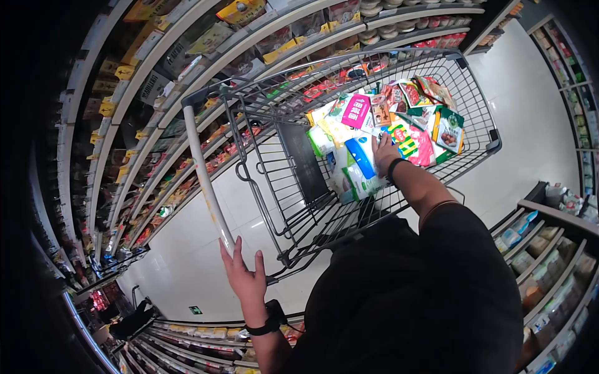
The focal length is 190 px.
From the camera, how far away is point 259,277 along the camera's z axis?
35.9 cm

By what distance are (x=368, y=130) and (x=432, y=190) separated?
15.40 inches

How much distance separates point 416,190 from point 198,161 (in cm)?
46.1

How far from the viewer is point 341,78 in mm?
1003

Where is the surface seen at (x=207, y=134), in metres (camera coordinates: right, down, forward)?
(-0.652, -0.340, 0.917)

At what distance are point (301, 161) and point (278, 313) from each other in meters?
0.441

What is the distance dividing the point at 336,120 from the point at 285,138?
0.691ft

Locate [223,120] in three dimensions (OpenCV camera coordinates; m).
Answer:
(-0.543, -0.405, 0.903)

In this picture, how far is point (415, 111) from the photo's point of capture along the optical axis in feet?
1.871

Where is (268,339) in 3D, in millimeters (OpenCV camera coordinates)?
(-113, 317, 314)

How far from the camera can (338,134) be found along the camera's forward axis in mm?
653

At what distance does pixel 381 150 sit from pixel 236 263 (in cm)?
50.8

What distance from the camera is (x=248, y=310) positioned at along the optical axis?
33.2cm

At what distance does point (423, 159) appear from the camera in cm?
61.5

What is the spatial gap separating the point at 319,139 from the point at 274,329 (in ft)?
2.063

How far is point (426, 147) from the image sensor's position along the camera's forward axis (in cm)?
60.6

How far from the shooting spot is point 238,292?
0.339m

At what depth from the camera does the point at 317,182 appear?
0.627 m
